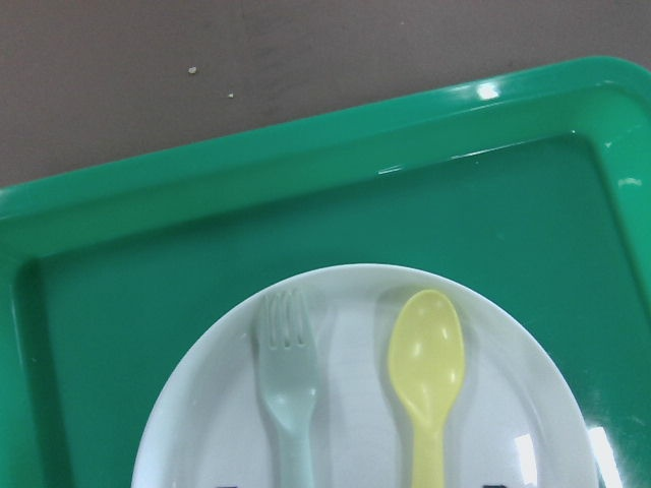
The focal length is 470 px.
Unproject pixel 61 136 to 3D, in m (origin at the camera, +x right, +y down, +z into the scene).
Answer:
(-0.128, -0.053, 0.228)

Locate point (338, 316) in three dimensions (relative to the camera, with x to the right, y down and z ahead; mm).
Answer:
(6, 32, 211)

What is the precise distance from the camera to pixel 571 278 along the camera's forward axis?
0.735ft

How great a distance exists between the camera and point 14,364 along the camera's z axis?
201 mm

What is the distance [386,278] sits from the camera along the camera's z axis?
8.10 inches

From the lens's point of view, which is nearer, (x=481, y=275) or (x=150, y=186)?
(x=150, y=186)

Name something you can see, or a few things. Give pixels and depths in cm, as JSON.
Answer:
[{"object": "pale fork", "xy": [291, 377], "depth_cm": 20.1}, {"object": "spoon", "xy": [428, 366], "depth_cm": 20.1}]

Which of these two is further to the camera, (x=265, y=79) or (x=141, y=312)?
(x=265, y=79)

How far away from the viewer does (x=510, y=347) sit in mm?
204

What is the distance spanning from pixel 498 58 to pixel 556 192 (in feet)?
0.248

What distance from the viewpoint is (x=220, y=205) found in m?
0.219

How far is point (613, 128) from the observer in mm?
222

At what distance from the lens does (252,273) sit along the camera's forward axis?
0.219m

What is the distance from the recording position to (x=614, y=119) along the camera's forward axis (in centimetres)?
22.0

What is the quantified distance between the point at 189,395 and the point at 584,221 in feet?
0.652

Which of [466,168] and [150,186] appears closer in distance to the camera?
[150,186]

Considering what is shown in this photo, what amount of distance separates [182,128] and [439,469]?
0.636 feet

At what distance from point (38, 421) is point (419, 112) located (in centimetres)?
21.0
